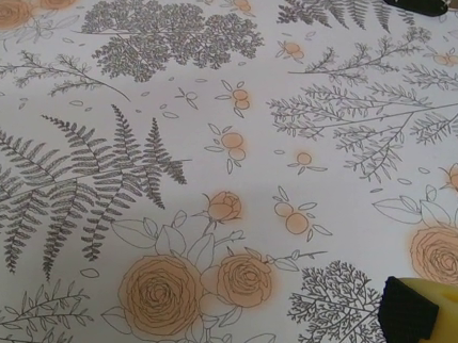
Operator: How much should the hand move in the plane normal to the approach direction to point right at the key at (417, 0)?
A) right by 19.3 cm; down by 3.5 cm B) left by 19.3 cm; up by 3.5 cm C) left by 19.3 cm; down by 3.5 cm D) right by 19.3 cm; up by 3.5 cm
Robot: D) right by 19.3 cm; up by 3.5 cm
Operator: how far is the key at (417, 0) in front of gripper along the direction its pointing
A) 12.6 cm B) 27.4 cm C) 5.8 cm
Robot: B) 27.4 cm
